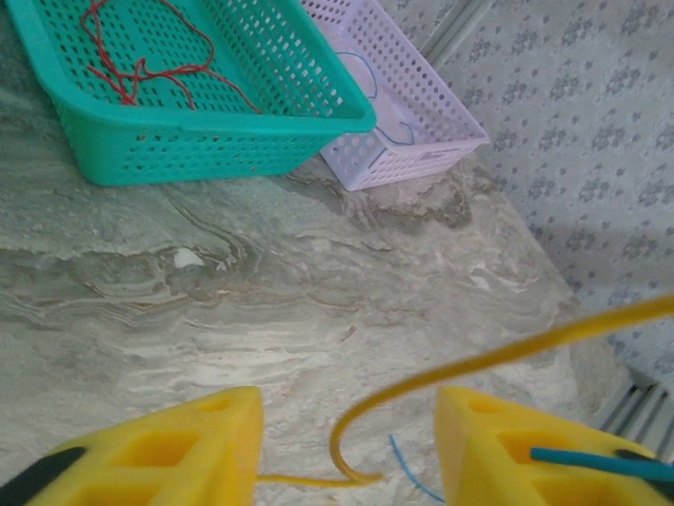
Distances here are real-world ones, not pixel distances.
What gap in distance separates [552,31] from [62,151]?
0.762m

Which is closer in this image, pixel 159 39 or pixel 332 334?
pixel 332 334

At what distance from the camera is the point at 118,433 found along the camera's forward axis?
6.8 cm

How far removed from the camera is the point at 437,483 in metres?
0.328

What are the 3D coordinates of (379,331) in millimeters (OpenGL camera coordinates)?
(35, -72, -385)

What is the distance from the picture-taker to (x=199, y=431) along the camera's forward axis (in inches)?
2.78

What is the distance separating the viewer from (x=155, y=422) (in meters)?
0.072

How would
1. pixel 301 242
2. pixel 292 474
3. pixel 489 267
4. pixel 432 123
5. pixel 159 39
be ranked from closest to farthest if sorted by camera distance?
pixel 292 474 → pixel 301 242 → pixel 159 39 → pixel 489 267 → pixel 432 123

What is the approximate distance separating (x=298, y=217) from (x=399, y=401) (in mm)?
194

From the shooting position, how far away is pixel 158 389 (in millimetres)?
256

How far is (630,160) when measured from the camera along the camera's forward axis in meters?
0.647

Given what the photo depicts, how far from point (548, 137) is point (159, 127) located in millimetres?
698

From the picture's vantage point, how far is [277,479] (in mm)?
265

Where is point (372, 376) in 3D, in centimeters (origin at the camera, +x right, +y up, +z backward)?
(2.6, -10.5, -35.1)

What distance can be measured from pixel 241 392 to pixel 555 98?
2.631 feet

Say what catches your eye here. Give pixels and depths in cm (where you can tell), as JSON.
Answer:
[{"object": "yellow strand", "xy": [474, 364]}, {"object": "red cable", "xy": [126, 78]}, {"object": "desk", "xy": [263, 295], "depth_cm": 33.7}, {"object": "teal basket", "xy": [211, 153], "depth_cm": 31.6}]

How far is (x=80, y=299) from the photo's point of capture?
10.23 inches

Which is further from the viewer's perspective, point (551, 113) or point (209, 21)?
point (551, 113)
